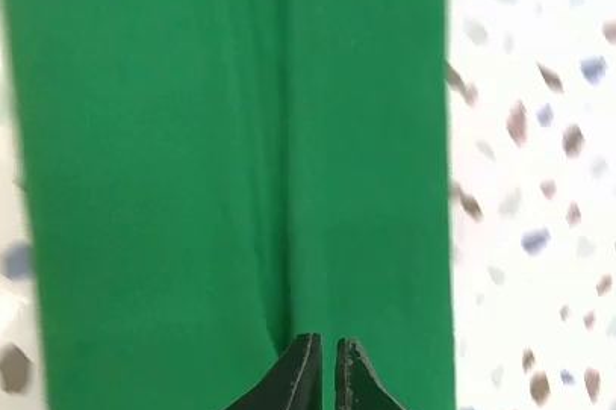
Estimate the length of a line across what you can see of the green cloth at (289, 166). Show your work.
Physical size ≈ 18.8 cm
Edge pixels: (24, 173), (445, 163)
Size in pixels = √((445 - 24)² + (173 - 163)²) = 421 px
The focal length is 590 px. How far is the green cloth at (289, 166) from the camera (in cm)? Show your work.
Distance = focal length · physical size / size in pixels = 590 · 18.8 / 421 = 26.3 cm
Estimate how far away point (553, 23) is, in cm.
31.7
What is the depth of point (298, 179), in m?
0.269
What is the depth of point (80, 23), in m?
0.231
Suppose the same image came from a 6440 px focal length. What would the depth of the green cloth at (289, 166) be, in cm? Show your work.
Distance = focal length · physical size / size in pixels = 6440 · 18.8 / 421 = 287.6 cm
